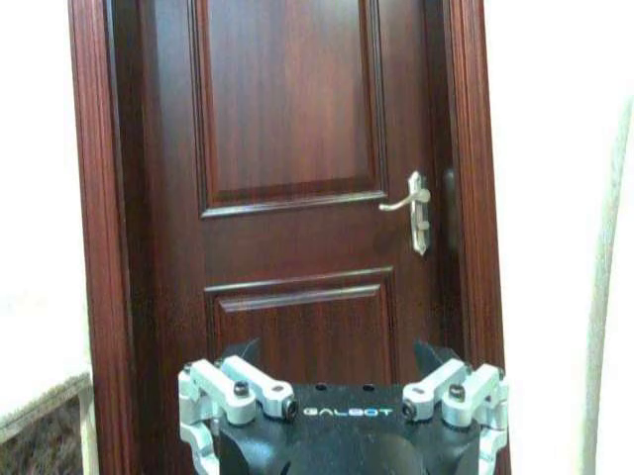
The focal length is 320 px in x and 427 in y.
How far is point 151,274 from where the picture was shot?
72.0 centimetres

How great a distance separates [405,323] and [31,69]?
0.882 meters

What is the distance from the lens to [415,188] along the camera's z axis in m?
0.749

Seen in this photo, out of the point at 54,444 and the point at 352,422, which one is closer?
the point at 352,422

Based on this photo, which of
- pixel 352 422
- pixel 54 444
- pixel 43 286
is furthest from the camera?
pixel 43 286

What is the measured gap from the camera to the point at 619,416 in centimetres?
65.9

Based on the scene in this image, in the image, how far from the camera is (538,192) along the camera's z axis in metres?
0.660

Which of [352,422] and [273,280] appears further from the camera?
[273,280]

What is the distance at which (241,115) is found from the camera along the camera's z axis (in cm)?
74.5

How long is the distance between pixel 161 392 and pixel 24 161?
1.481ft

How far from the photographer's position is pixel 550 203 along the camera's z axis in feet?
2.166

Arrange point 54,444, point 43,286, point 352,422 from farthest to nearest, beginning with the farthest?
1. point 43,286
2. point 54,444
3. point 352,422

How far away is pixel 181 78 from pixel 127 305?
0.393 metres

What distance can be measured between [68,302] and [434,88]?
2.739 ft

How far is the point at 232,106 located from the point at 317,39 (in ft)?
0.755

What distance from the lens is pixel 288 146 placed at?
750mm

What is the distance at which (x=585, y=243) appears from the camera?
0.659 meters

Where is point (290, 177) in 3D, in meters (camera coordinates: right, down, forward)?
(-0.069, -0.114, 0.750)

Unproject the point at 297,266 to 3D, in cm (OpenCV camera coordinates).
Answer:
(-5.3, 4.1, 75.0)

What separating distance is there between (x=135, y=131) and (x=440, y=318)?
747 mm

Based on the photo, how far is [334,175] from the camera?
0.753 meters

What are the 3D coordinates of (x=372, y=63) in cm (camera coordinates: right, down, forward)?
(12.3, -31.5, 75.4)

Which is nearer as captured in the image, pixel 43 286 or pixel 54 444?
pixel 54 444
